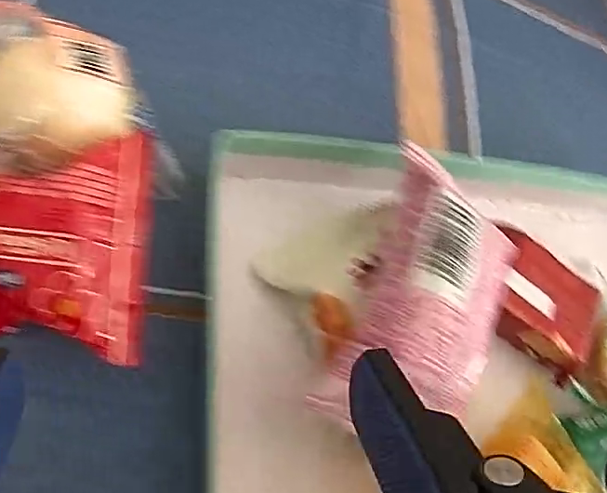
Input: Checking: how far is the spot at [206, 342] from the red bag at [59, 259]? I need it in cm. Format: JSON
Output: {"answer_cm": 6.7}
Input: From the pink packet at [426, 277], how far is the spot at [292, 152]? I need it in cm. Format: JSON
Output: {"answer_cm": 7.7}
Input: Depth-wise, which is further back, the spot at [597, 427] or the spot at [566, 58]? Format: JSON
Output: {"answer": "spot at [566, 58]"}
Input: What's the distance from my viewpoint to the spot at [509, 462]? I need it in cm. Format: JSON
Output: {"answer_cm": 8.2}
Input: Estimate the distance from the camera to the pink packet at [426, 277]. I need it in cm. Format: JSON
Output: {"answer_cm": 18.6}
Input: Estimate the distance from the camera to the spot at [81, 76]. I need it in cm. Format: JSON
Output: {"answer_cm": 17.5}
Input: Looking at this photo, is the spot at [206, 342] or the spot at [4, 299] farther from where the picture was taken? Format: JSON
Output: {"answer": "spot at [206, 342]"}
